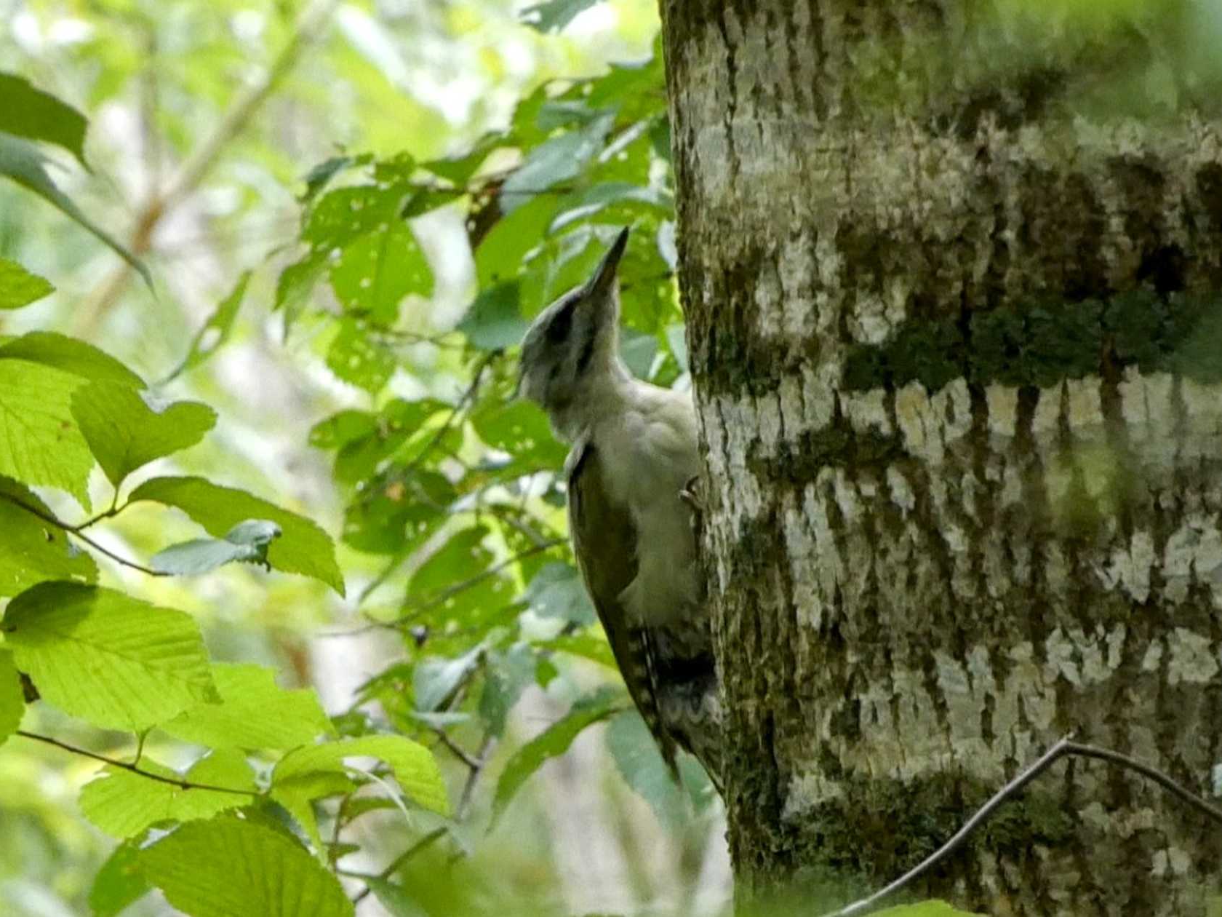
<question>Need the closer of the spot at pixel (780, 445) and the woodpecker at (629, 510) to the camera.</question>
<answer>spot at pixel (780, 445)</answer>
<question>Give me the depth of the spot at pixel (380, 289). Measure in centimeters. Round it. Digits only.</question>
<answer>104</answer>
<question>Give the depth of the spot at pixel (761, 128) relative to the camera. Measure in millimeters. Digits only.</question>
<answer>724</answer>
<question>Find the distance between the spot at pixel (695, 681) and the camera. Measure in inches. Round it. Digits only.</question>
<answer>46</answer>
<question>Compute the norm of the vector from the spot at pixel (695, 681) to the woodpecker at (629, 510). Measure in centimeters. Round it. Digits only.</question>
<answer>10</answer>
